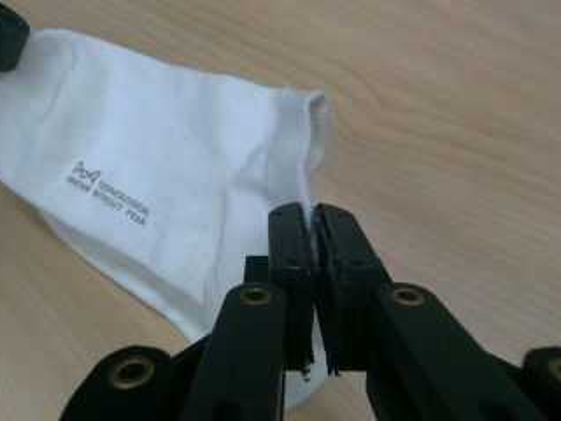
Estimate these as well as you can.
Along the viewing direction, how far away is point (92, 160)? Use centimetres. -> 15.5
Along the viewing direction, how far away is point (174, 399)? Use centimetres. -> 5.6
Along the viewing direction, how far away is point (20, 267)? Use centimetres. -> 18.7
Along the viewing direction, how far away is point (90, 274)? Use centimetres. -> 18.2
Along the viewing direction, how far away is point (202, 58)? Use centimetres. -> 23.8
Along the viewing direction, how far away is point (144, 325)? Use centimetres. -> 16.9
